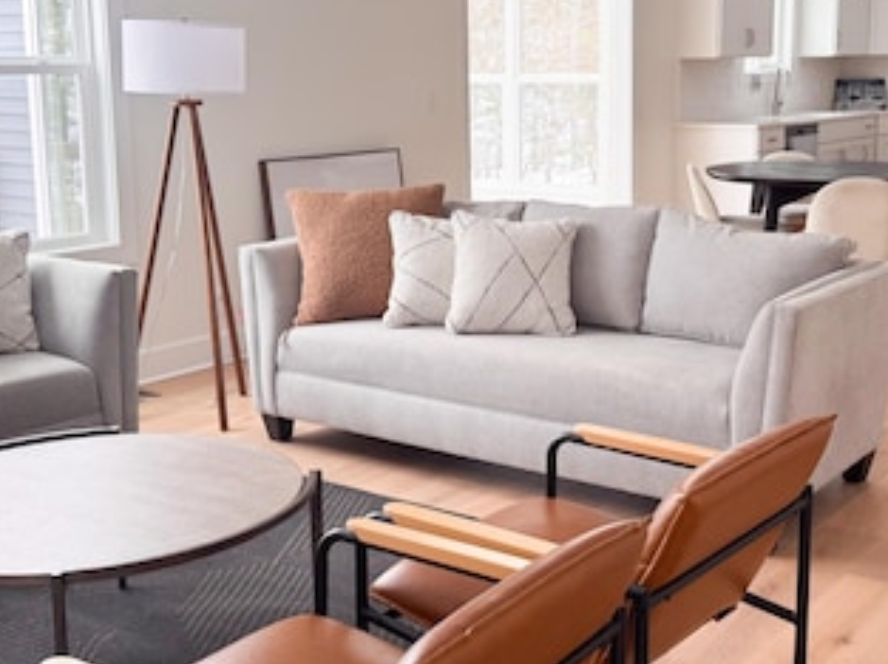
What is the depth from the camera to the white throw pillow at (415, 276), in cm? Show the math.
Opposite edges: (423, 214), (417, 327)
Physical size across the view ≈ 37.5 cm
Apparent size = √((423 - 417)² + (327 - 214)²) = 113 px
Focal length ≈ 1260 px
Depth = focal length · physical size / apparent size = 1260 · 37.5 / 113 = 418.1 cm
